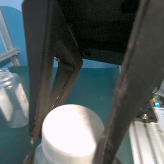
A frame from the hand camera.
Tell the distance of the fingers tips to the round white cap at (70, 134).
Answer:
about 4.0 cm
